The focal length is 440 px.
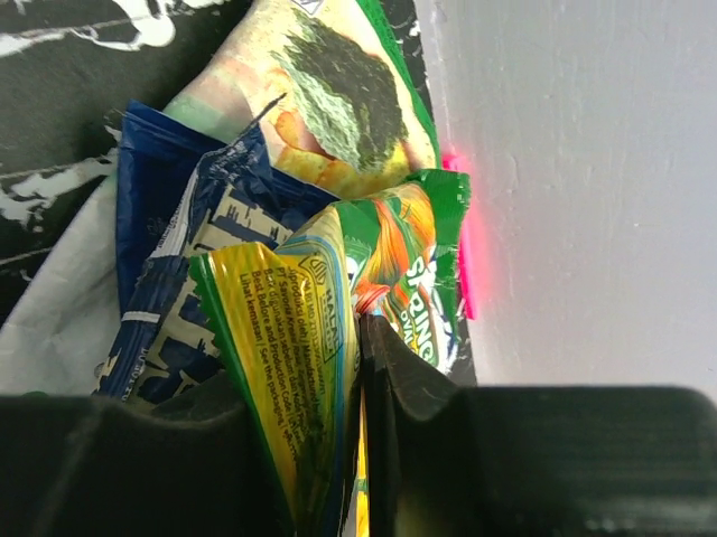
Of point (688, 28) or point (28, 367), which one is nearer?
point (28, 367)

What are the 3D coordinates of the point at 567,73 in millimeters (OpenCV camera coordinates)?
(128, -122, 268)

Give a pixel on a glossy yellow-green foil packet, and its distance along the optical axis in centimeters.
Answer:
(281, 308), 8.1 centimeters

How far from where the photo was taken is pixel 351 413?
9.6 cm

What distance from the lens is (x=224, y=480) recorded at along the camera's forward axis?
6.5cm

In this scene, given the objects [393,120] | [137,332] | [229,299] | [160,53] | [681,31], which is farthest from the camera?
[681,31]

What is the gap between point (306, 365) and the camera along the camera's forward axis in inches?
3.31

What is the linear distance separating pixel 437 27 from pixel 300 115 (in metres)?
0.18

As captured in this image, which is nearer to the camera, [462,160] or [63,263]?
[63,263]

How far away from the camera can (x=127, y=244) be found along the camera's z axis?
12.8cm

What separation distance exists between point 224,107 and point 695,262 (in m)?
0.32

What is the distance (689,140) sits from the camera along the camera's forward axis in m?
0.26

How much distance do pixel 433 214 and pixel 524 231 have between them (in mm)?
195

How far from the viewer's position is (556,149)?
29.9 centimetres

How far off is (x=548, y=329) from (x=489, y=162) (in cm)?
17.2

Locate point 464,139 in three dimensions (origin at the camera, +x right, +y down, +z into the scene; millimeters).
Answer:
(77, -98, 323)

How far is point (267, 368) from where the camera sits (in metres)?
0.08

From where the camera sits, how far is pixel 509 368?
0.46 meters
